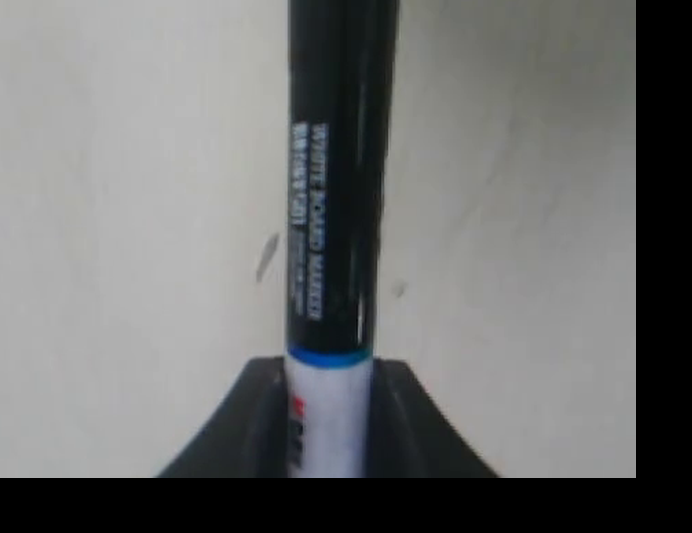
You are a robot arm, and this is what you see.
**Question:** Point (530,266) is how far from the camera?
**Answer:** approximately 15.7 centimeters

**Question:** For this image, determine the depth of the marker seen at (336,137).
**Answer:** approximately 8.8 centimeters

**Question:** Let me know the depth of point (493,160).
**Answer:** approximately 14.7 centimeters

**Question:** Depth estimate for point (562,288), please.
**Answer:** approximately 15.8 centimeters

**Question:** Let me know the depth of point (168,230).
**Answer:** approximately 15.9 centimeters

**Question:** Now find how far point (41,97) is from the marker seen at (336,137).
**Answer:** approximately 8.9 centimeters

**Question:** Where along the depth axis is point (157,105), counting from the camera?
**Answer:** approximately 14.8 centimeters

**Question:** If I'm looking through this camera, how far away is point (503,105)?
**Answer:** approximately 14.3 centimeters

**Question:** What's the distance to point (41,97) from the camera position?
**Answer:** approximately 14.9 centimeters

